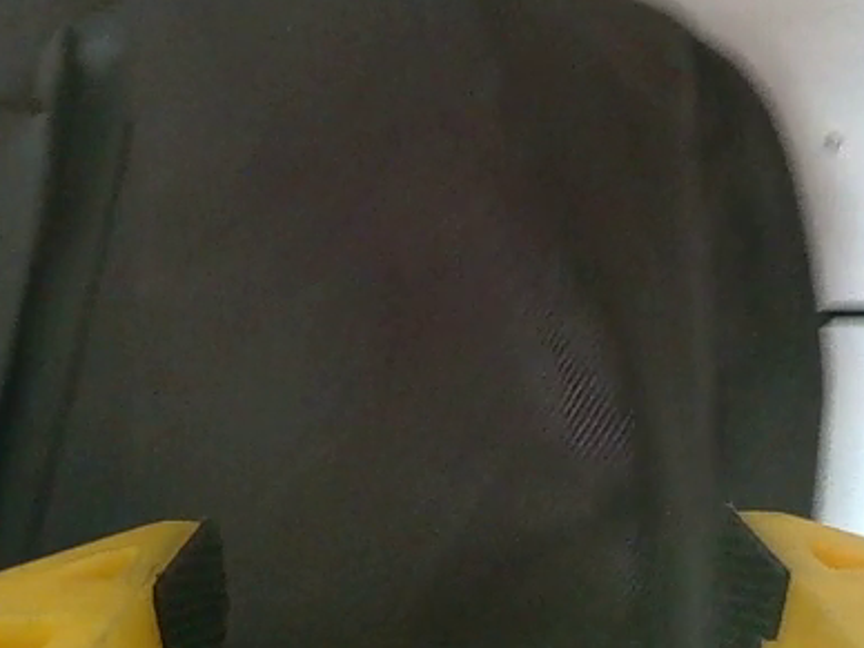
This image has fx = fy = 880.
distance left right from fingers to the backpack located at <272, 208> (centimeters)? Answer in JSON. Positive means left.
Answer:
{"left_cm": 5.6}
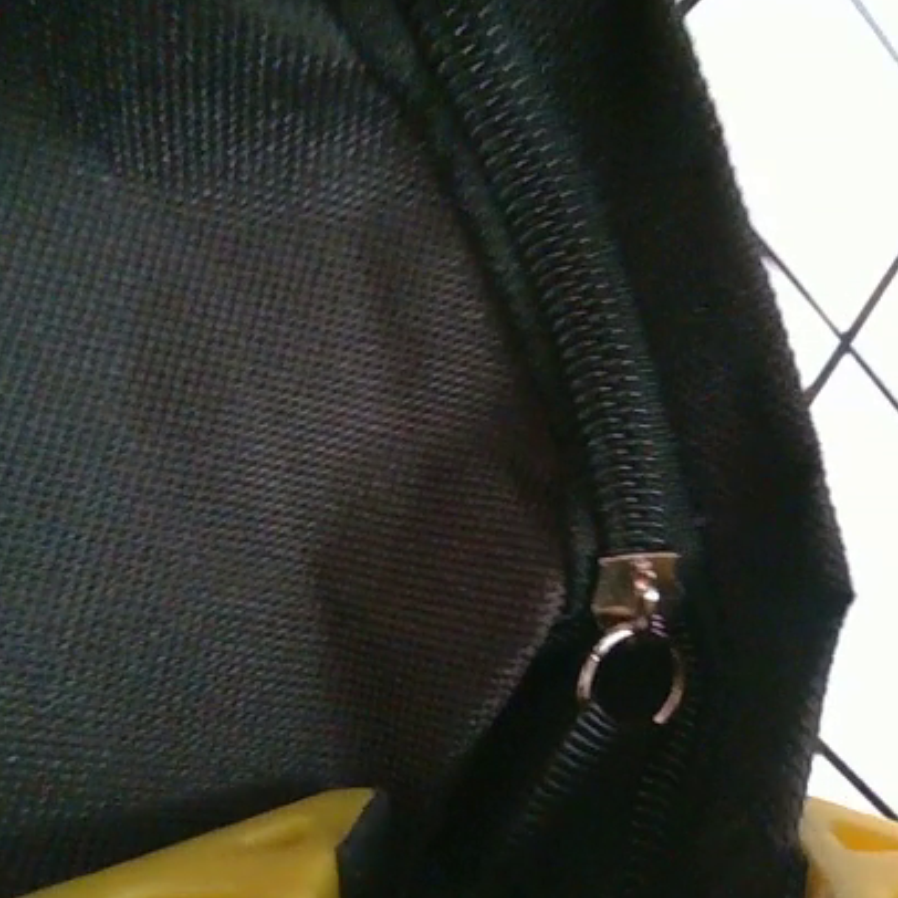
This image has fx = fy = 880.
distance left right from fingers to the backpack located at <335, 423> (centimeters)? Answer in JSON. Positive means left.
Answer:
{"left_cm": 2.7}
